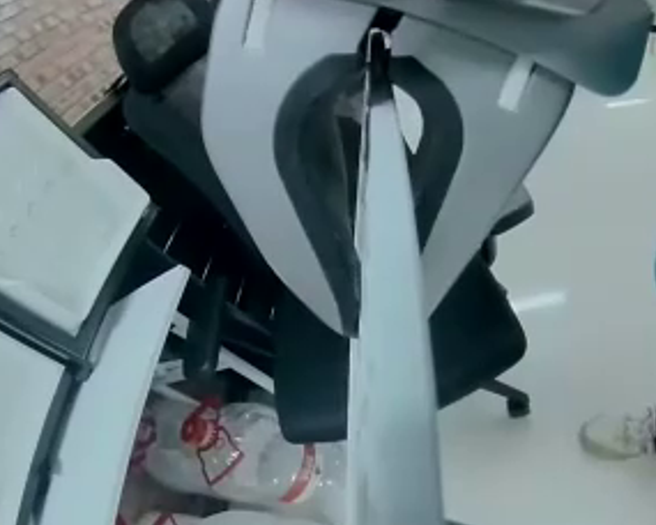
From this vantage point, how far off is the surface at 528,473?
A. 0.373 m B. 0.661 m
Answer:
B.
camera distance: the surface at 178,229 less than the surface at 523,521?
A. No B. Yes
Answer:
A.
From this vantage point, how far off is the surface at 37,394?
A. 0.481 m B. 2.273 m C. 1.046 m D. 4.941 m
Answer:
A.
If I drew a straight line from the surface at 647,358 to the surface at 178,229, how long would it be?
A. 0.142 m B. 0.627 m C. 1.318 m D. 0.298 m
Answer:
C.
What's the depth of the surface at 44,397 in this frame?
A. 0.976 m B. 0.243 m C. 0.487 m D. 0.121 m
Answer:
C.
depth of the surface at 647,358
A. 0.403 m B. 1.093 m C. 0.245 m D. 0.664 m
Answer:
D.
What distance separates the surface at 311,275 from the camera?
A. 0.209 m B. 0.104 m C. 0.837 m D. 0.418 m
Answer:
B.
